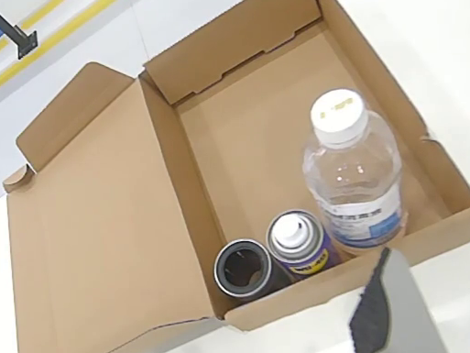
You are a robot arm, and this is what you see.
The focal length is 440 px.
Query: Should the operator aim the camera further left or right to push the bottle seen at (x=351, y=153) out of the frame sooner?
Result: left
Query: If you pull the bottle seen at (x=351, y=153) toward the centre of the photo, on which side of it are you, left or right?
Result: left
